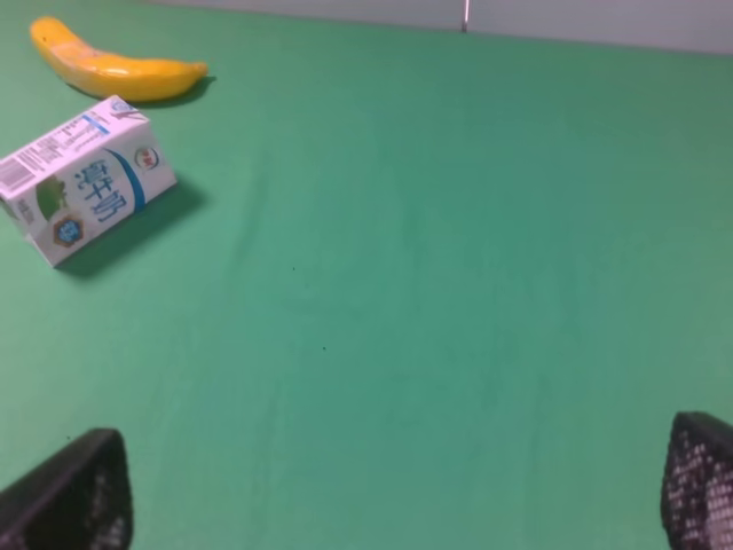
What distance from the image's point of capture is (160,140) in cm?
57.6

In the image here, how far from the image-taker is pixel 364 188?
53.4 centimetres

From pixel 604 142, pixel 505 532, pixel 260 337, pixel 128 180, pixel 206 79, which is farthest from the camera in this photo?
pixel 206 79

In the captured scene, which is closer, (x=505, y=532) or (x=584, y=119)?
(x=505, y=532)

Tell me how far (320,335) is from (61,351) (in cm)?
16.1

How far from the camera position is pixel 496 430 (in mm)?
399

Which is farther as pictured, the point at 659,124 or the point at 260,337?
the point at 659,124

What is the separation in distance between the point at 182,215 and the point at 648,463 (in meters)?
0.352

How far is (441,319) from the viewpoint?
17.76 inches

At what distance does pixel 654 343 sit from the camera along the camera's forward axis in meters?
0.437

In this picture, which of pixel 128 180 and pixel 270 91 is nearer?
pixel 128 180

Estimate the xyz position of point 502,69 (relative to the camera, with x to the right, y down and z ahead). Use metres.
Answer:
(0.121, -0.187, 0.636)

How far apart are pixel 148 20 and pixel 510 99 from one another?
36.8 cm

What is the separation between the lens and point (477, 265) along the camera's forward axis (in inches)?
18.94

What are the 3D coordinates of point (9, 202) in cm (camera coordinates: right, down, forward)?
(-22.0, -4.5, 43.2)

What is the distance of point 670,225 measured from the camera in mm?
503

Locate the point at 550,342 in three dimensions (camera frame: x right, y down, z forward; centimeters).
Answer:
(11.3, 4.1, 43.8)

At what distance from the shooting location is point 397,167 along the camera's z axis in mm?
550

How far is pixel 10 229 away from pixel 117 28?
276 millimetres

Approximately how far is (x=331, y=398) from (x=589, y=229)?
0.226m

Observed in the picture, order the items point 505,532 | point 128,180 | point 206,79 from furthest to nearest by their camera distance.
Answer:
point 206,79
point 128,180
point 505,532

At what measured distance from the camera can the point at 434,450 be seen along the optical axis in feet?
1.282

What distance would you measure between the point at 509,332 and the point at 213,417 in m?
0.188
